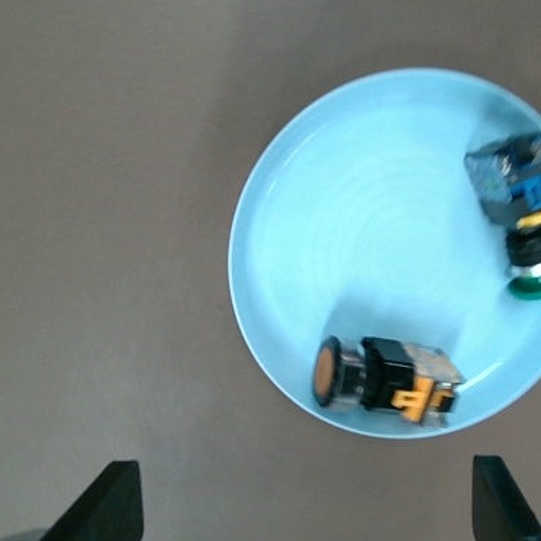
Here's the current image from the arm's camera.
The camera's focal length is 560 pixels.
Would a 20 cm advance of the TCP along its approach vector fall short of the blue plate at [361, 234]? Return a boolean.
False
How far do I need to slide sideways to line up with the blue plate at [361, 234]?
Roughly 1.9 cm right.
